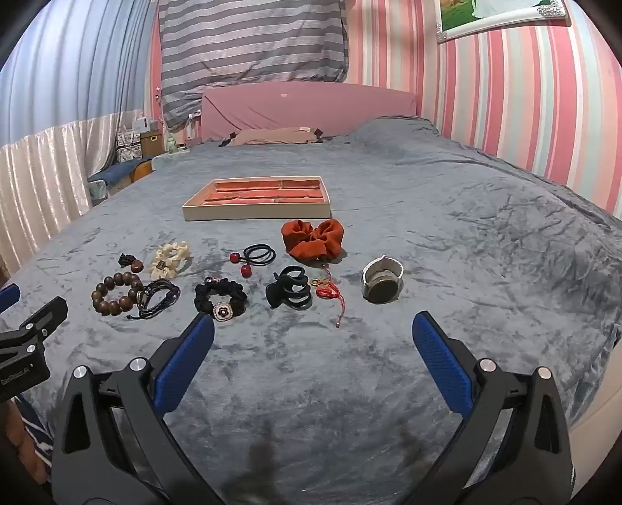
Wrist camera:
(1) Depth of the round charm at column 223, row 312 from the viewer?
a. 90 millimeters
b. 182 millimeters
c. 259 millimeters
d. 128 millimeters
Solution: c
(2) Which of the point at column 309, row 251 and the grey-strapped watch at column 383, row 280 is the camera farther from?
a. the grey-strapped watch at column 383, row 280
b. the point at column 309, row 251
Solution: b
(3) What is the distance between the camera and the point at column 297, row 115?
a. 2796 millimeters
b. 4185 millimeters
c. 1868 millimeters
Solution: c
(4) Let me know the depth of the point at column 378, row 158.
a. 1158 millimeters
b. 1691 millimeters
c. 793 millimeters
Solution: a
(5) How far is it from the grey-strapped watch at column 383, row 280 over to the round charm at column 223, row 312?
a. 423 millimeters
b. 201 millimeters
Solution: b
